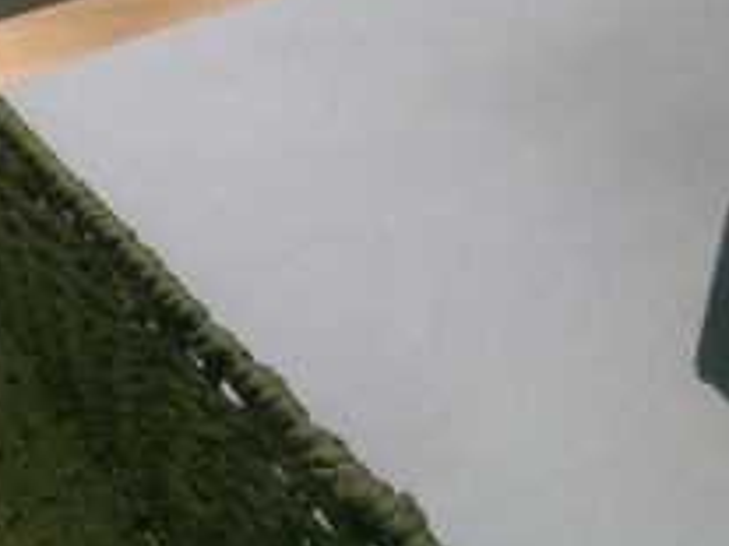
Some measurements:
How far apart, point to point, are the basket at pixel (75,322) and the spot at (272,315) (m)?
Approx. 0.111 m.

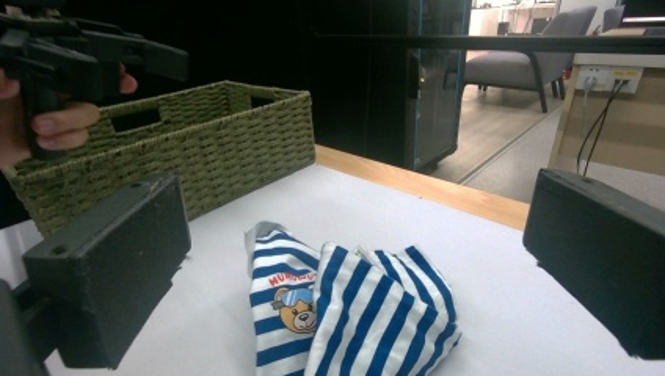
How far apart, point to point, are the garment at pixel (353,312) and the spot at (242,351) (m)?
Approx. 0.109 m.

